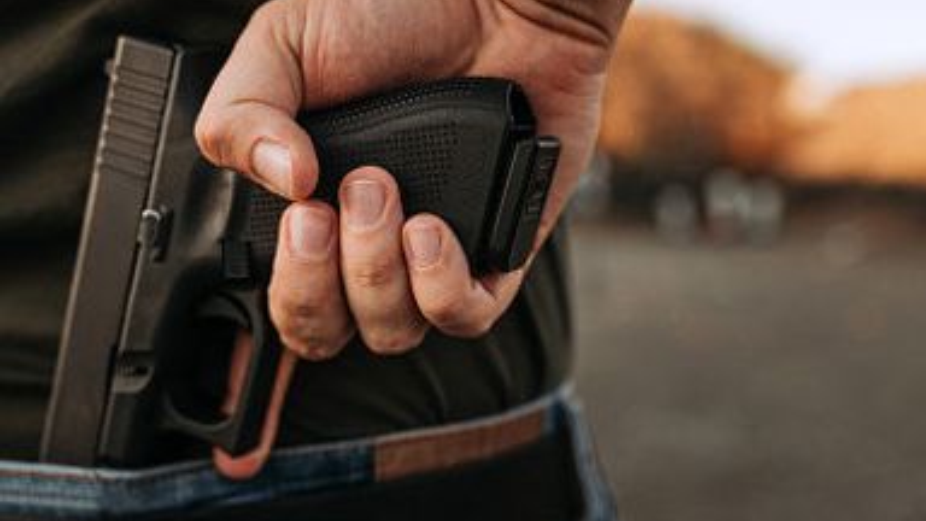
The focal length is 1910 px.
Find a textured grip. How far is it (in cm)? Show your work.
Position in the image: (415, 155)
Opposite edges: (247, 203), (531, 129)
Span in pixels = sqrt((531 - 247)**2 + (203 - 129)**2) = 293 px
True span ~ 7.7 cm
Depth = focal length * true span / span in pixels = 1910 * 7.7 / 293 = 50.2 cm
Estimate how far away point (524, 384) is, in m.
0.566
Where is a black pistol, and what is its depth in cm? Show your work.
Position in the image: (225, 239)
Opposite edges: (61, 350), (519, 90)
Span in pixels = sqrt((519 - 61)**2 + (350 - 90)**2) = 527 px
True span ~ 14.5 cm
Depth = focal length * true span / span in pixels = 1910 * 14.5 / 527 = 52.6 cm
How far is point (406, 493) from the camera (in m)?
0.535
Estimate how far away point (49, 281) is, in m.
0.528
